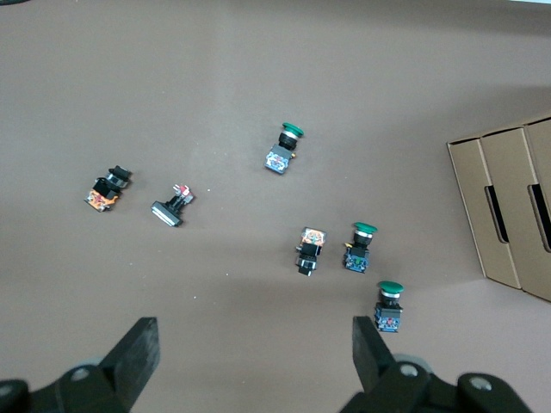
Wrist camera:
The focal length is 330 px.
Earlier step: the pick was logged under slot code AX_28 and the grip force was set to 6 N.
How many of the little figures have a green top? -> Three of the little figures have a green top.
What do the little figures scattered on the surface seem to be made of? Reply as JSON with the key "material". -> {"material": "plastic"}
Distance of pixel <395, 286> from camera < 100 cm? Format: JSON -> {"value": true}
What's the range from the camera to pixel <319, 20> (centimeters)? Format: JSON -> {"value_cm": 54.7}
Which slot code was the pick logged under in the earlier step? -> The pick was logged under slot code AX_28.
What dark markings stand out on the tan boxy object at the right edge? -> Black elongated slot shapes
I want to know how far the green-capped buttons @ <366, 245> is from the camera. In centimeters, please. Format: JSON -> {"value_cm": 54.3}
